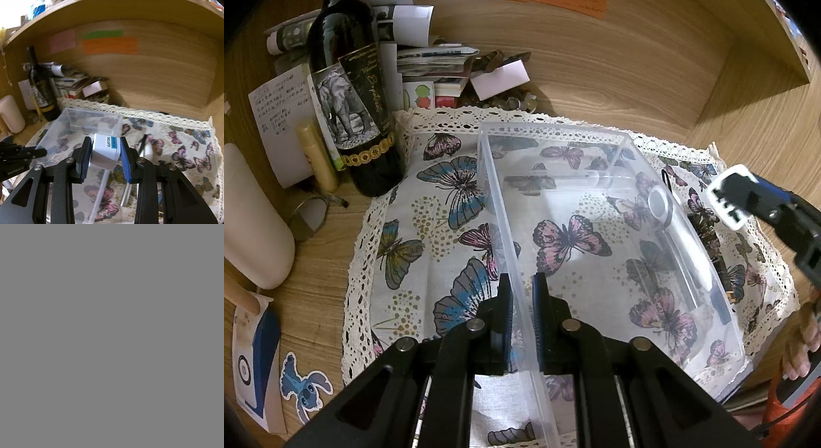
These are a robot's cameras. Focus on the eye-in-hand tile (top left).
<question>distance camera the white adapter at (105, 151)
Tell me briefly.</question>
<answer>The white adapter at (105, 151) sits about 4.0 inches away.</answer>
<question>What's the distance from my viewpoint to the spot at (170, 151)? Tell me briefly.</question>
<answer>9.6 inches from the camera.</answer>
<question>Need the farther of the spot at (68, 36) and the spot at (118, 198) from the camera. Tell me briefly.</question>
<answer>That would be the spot at (68, 36).</answer>
